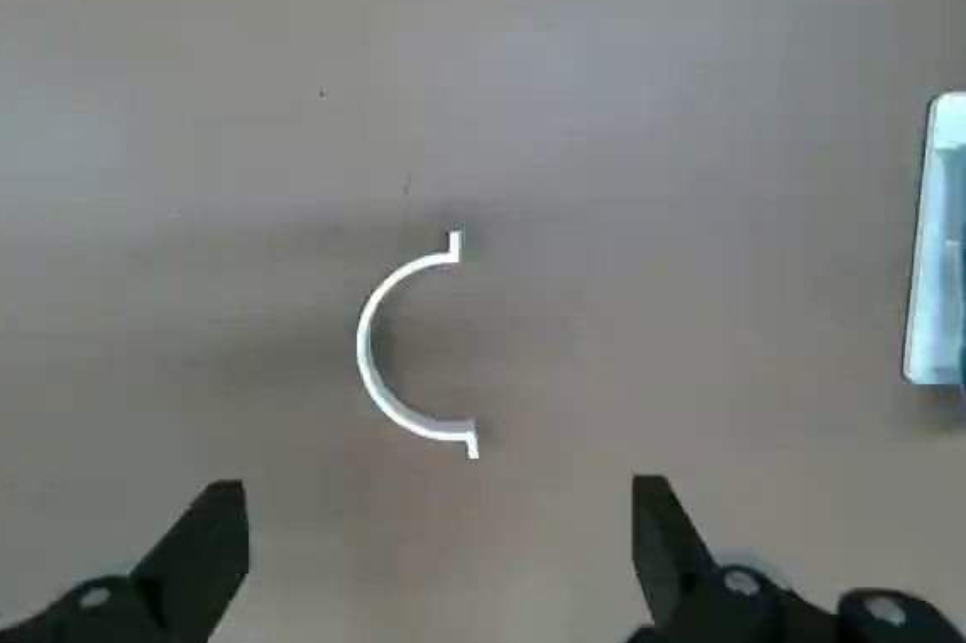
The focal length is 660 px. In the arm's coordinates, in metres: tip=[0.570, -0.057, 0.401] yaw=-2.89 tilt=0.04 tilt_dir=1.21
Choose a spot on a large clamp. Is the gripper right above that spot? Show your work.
Large clamp: at (366, 346)
Where the gripper would land: (483, 245)
Offset right in the image ≈ -0.099 m
Offset up in the image ≈ -0.083 m
Image right, in the arm's axes = (cos(yaw), sin(yaw)) = (cos(-2.89), sin(-2.89)) = (-0.969, -0.249)
Image up, in the arm's axes = (-sin(yaw), cos(yaw)) = (0.249, -0.969)
Move = offset right · image right + offset up · image up = -0.099 · (-0.969, -0.249) + (-0.083) · (0.249, -0.969) = (0.075, 0.105) m
Target = tip + move = (0.570, -0.057) + (0.075, 0.105) = (0.645, 0.048) m
Distance to move = √(0.075² + 0.105²) = 0.129 m
Lined up (within 0.02 m)? 0.129 ≥ 0.02, so no
